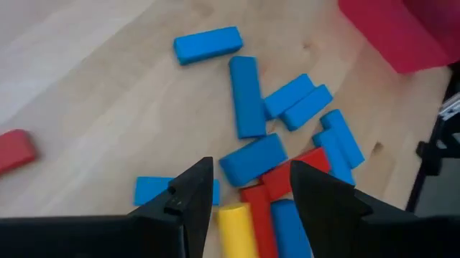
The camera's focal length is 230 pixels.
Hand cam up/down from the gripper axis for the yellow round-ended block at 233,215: down
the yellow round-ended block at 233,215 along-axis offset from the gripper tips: 74 millimetres
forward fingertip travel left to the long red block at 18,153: 59 millimetres
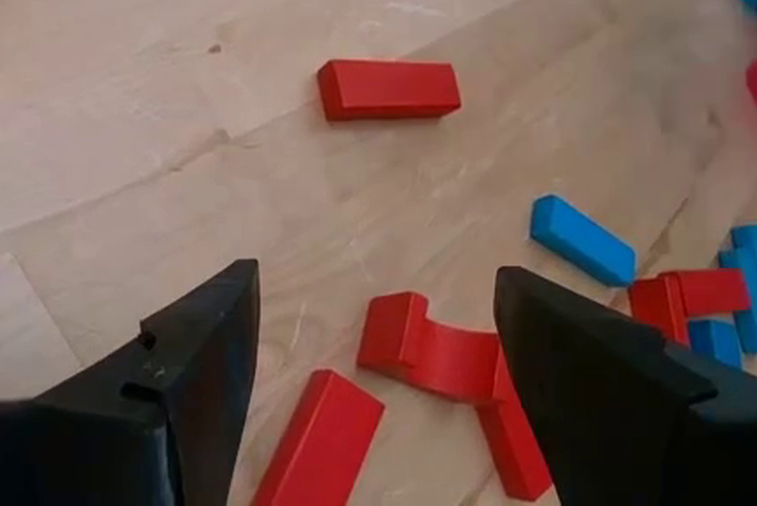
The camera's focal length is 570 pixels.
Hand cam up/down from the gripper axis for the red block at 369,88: up
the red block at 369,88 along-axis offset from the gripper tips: 170 millimetres
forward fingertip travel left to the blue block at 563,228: 195 millimetres
